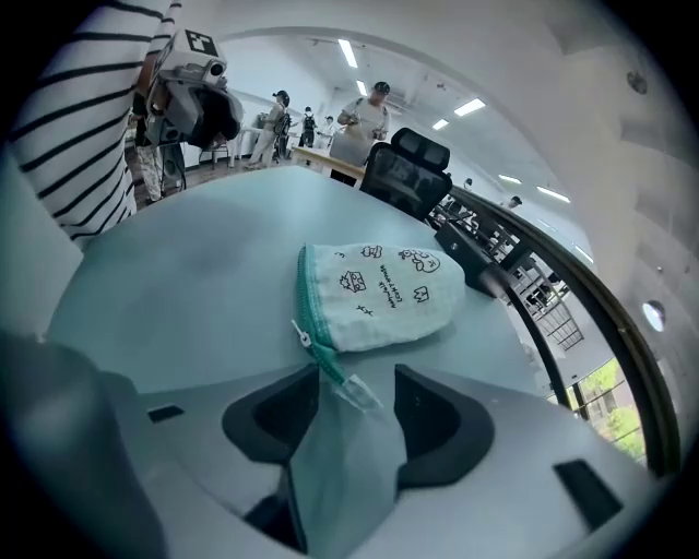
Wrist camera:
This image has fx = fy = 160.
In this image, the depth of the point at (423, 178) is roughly 848 mm.
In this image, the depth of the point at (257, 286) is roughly 156 mm.
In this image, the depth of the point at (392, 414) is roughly 117 mm.
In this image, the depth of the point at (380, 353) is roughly 156 mm.
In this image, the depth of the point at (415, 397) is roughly 70 mm.
